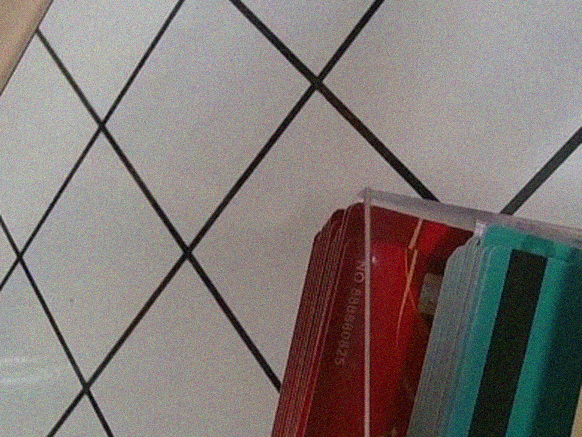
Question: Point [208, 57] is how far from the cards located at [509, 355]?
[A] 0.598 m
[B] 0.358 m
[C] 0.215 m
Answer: C

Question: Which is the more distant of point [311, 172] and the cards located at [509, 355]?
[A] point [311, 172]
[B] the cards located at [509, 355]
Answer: A

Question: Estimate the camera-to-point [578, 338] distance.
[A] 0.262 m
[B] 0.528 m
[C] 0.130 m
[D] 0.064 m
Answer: C

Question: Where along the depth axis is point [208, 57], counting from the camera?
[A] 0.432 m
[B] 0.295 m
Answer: B

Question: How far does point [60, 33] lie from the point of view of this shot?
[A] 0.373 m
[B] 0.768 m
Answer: A

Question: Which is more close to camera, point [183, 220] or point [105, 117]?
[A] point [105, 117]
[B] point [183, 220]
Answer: B

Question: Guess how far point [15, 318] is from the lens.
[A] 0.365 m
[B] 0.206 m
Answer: A

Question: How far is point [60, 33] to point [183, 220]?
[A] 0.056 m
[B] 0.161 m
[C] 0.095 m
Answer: B

